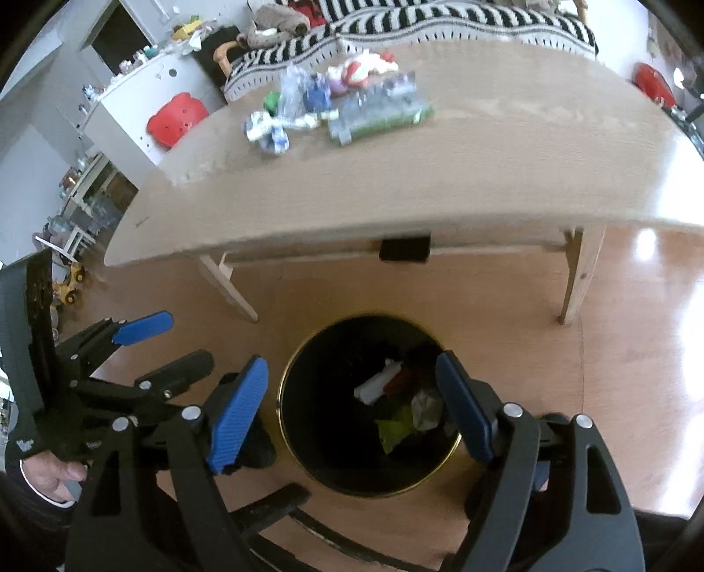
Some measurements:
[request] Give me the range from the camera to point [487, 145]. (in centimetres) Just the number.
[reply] 18.4
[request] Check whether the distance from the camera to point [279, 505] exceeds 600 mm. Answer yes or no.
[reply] no
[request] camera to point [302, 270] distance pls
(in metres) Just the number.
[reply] 0.774
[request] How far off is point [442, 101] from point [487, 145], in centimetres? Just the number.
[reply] 10.0
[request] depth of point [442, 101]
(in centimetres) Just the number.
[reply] 23.4
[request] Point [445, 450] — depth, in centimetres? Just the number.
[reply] 26.2
